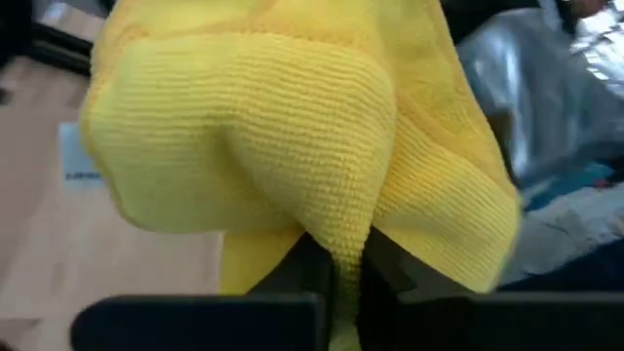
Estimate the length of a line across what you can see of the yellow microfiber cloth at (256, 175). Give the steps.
True span ≈ 12.6 cm
Opposite edges: (104, 175), (505, 175)
Span in pixels = 505 - 104 = 401 px
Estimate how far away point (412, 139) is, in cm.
9.8
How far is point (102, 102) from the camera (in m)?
0.090
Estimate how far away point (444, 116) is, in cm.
10.4
